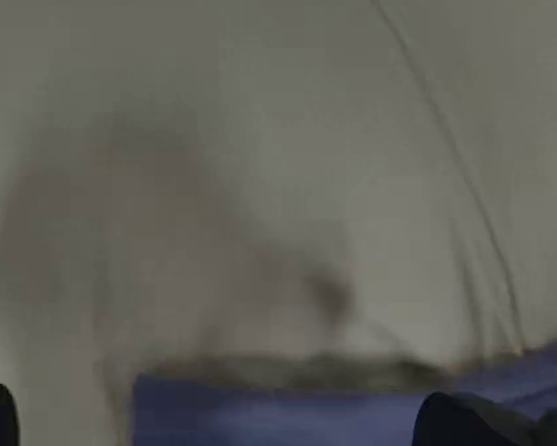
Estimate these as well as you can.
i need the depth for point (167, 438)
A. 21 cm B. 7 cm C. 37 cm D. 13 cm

D.

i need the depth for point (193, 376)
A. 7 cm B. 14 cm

B.

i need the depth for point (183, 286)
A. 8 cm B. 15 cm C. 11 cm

B.

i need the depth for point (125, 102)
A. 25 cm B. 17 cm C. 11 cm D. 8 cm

B.

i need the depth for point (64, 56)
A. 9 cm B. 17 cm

B.

